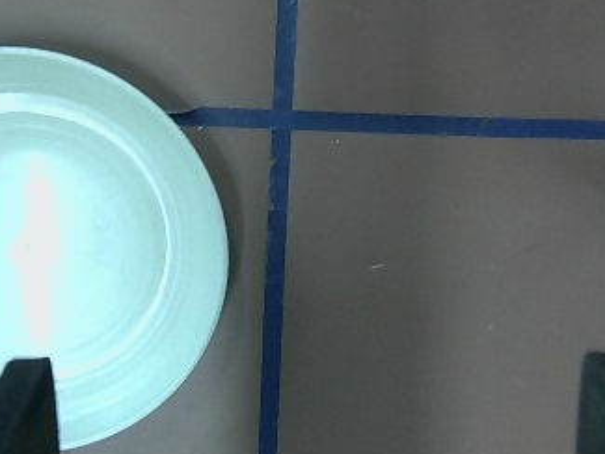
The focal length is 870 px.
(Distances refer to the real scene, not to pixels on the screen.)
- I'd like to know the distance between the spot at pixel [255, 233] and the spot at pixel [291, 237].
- 18 millimetres.
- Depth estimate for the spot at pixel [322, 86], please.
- 423 millimetres.
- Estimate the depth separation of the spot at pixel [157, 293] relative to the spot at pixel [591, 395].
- 284 millimetres.
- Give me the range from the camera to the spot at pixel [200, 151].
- 425 millimetres.
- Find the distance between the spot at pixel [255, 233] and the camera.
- 436 millimetres.
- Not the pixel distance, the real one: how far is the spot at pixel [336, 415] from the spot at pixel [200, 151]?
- 155 millimetres.
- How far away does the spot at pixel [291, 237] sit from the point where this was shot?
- 438 millimetres.
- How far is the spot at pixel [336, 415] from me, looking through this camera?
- 461 millimetres.
